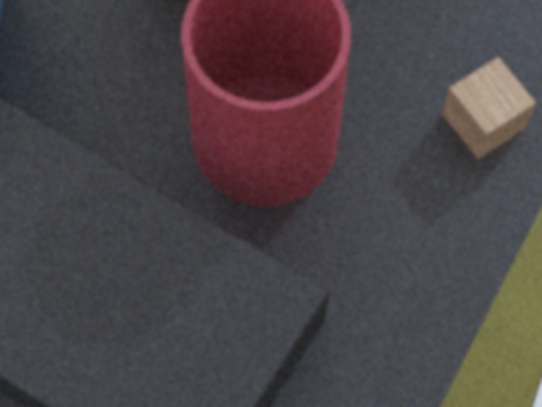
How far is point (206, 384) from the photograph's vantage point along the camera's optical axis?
57.7 cm

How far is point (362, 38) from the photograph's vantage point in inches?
26.89

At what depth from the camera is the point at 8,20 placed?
685 millimetres

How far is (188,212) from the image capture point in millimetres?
604

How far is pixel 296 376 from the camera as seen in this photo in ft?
2.04

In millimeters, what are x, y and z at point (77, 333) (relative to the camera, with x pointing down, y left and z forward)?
(52, 77, 584)

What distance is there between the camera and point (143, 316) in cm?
58.7

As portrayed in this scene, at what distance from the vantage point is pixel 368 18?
27.04 inches

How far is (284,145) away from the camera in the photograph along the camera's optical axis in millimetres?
592

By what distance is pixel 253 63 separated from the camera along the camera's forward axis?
65.8cm
